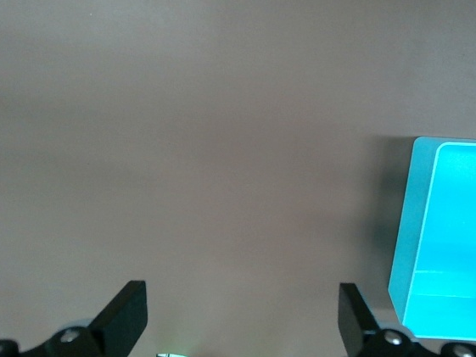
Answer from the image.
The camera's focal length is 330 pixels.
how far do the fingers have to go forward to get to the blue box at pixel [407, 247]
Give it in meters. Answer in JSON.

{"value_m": 0.358}

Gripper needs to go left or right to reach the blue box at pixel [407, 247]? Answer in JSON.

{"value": "right"}

